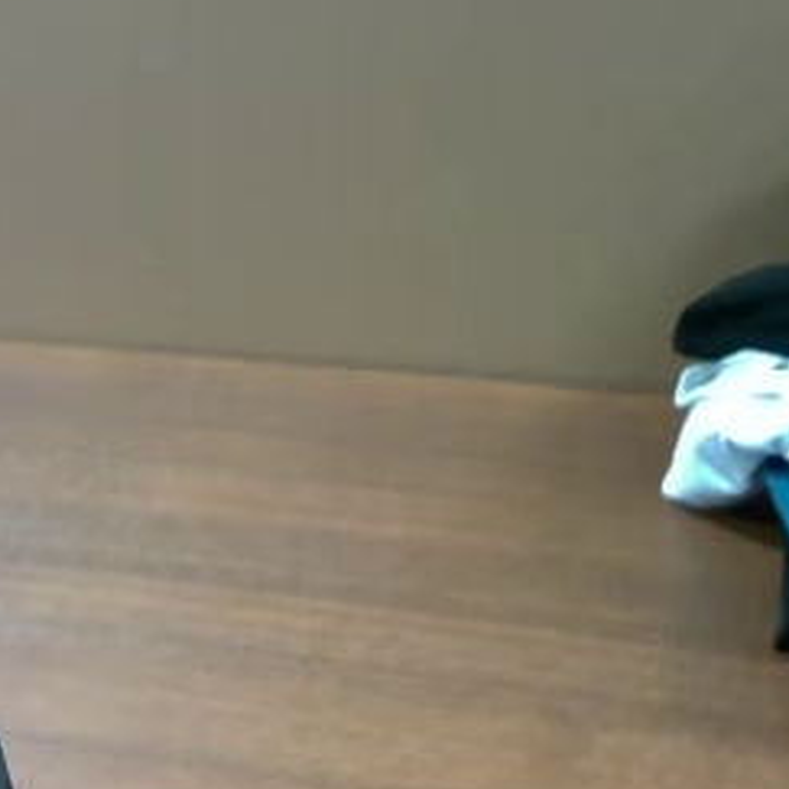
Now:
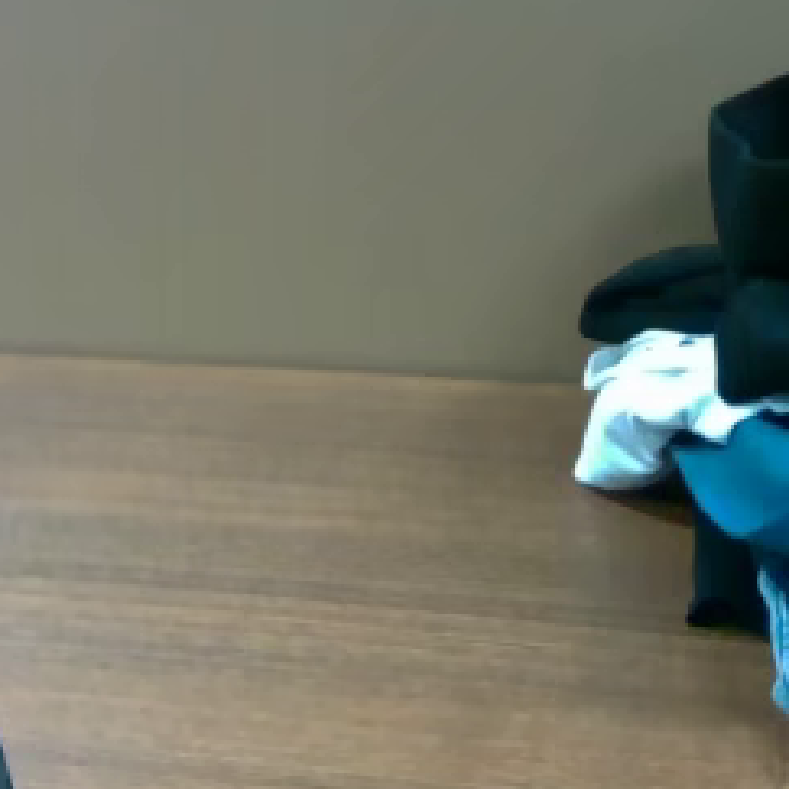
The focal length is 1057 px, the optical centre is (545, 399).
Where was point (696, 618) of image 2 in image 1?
[782, 645]
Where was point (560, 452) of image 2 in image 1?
[649, 467]
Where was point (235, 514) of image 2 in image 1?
[330, 519]
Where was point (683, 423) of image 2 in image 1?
[776, 449]
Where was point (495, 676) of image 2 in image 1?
[582, 695]
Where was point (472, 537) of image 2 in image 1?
[560, 551]
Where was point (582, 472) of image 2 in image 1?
[671, 489]
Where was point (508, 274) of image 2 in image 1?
[600, 285]
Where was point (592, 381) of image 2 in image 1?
[683, 399]
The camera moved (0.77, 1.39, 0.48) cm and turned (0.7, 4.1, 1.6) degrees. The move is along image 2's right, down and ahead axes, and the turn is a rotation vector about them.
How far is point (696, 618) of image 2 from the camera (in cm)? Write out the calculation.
Match in image 1: (782, 645)
Lens distortion: small
Without the rotation = (782, 645) rotated by (-0.7, -4.1, -1.6) degrees = (711, 650)
Parallax in y = 650 - 618 = 32 px
Pixels from centre = 650 - 399 = 251 px
Depth = (focal length × move down - pixels from centre × move ahead) / parallax = (1057 × 1.39 - 251 × 0.48) / 32 = (1469.23 - 120.48) / 32 = 1348.75 / 32 = 42.1 cm
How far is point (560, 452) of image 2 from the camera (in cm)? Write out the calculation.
Match in image 1: (649, 467)
Lens distortion: small
Without the rotation = (649, 467) rotated by (-0.7, -4.1, -1.6) degrees = (575, 478)
Parallax in y = 478 - 452 = 26 px
Pixels from centre = 478 - 399 = 79 px
Depth = (focal length × move down - pixels from centre × move ahead) / parallax = (1057 × 1.39 - 79 × 0.48) / 26 = (1469.23 - 37.92) / 26 = 1431.31 / 26 = 55.1 cm
